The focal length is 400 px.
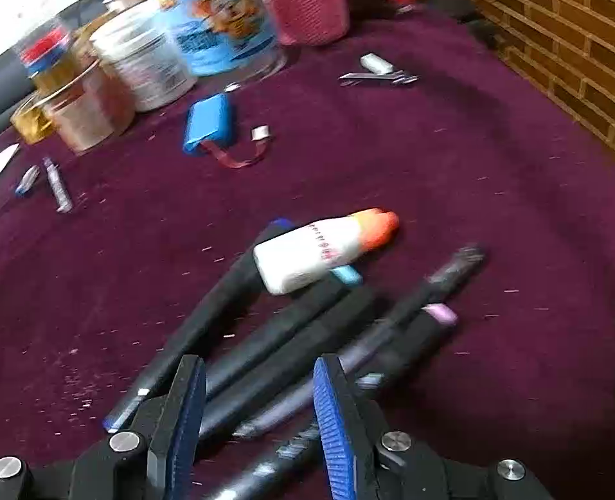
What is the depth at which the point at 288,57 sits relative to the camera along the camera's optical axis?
358mm

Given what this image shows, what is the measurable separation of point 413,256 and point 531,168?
3.88 inches

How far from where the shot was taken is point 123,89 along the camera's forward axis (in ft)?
1.144

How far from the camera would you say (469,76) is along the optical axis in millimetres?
265

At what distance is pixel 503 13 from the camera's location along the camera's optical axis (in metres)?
0.804

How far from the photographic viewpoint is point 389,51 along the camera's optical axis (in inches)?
12.55

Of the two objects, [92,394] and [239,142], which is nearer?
[92,394]

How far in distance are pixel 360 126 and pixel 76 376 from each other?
9.88 inches

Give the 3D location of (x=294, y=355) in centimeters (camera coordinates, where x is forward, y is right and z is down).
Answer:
(16.4, -0.5, 4.5)

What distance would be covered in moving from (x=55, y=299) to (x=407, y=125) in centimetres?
28.1

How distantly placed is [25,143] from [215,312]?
49.7cm

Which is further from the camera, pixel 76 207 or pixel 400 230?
pixel 76 207

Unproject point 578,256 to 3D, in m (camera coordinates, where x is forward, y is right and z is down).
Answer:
(0.172, 0.143, 0.001)

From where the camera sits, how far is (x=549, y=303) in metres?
0.164

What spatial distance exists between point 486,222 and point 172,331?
18.2 cm

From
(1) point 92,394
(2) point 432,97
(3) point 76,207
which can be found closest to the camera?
(1) point 92,394

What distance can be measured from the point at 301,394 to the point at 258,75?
11.59 inches

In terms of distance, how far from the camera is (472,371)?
0.513ft

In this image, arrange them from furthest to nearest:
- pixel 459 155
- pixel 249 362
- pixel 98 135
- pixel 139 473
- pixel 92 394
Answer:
pixel 98 135, pixel 459 155, pixel 92 394, pixel 249 362, pixel 139 473

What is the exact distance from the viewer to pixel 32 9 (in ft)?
3.597

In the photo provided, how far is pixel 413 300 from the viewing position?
176mm

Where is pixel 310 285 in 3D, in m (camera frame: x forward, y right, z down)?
(0.192, 0.002, 0.017)
